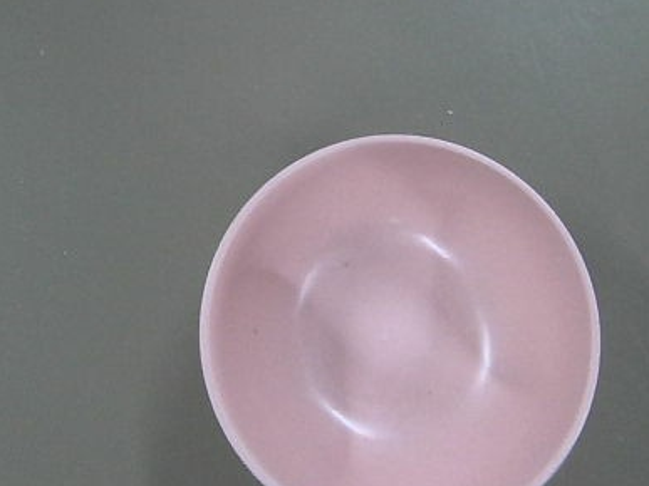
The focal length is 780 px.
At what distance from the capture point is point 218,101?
0.337 meters

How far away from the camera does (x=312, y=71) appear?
1.118 ft

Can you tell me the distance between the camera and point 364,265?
31.6 cm

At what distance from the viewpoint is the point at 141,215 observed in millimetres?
327

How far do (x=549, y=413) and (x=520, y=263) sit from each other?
5.5cm

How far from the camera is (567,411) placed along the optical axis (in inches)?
10.49

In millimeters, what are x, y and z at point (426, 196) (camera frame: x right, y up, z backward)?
(39, 18, -300)

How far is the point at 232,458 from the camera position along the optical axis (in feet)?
1.011

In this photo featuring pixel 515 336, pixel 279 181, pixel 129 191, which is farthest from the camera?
pixel 129 191

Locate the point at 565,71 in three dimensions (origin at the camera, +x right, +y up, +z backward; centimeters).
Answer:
(10.6, 7.6, -34.3)

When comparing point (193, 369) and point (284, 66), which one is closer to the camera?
point (193, 369)

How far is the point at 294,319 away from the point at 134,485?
0.293ft

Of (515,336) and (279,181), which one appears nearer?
(279,181)

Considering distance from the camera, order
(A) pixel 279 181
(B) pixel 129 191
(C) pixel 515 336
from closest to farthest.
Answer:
1. (A) pixel 279 181
2. (C) pixel 515 336
3. (B) pixel 129 191

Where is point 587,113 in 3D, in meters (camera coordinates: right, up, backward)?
(0.114, 0.057, -0.340)

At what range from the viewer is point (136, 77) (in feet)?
1.111

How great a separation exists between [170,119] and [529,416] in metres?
0.189

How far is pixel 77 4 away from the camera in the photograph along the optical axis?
1.132ft

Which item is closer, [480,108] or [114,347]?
[114,347]

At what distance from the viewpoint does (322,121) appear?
0.336 metres

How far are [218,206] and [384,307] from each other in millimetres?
81

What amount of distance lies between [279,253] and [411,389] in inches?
3.01

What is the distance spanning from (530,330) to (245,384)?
0.108 metres
